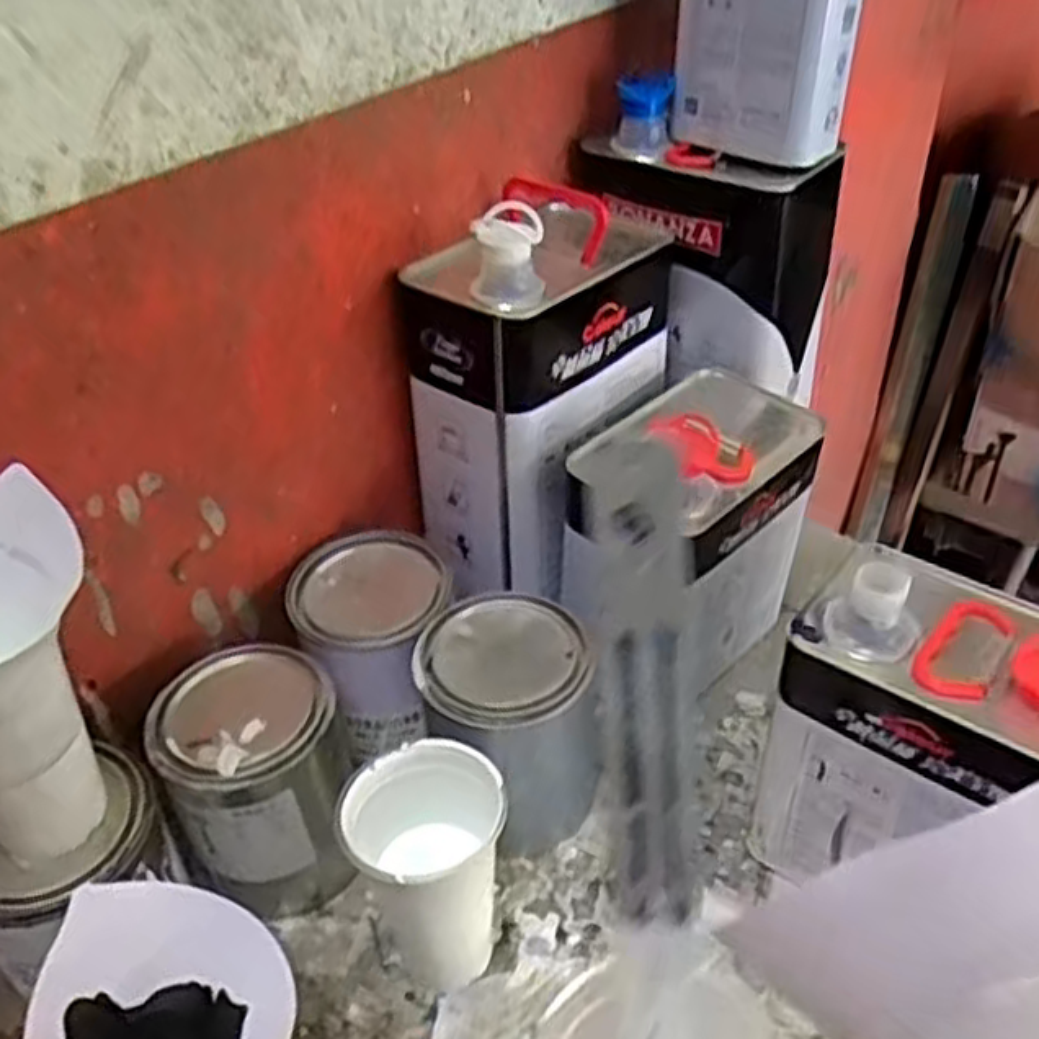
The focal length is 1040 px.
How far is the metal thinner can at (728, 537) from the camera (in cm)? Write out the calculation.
Opposite edges: (703, 369), (703, 691)
Real span: about 22.7 cm
Apparent span = 691 - 369 = 322 px
Depth = focal length * real span / apparent span = 1040 * 22.7 / 322 = 73.3 cm
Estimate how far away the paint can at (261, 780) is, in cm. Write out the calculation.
Opposite edges: (264, 643), (266, 919)
Real span: about 16.6 cm
Apparent span = sqrt((266 - 264)^2 + (919 - 643)^2) = 276 px
Depth = focal length * real span / apparent span = 1040 * 16.6 / 276 = 62.6 cm
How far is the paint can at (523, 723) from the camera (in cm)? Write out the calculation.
Opposite edges: (505, 592), (505, 857)
Real span: about 16.8 cm
Apparent span = 857 - 592 = 265 px
Depth = focal length * real span / apparent span = 1040 * 16.8 / 265 = 65.9 cm
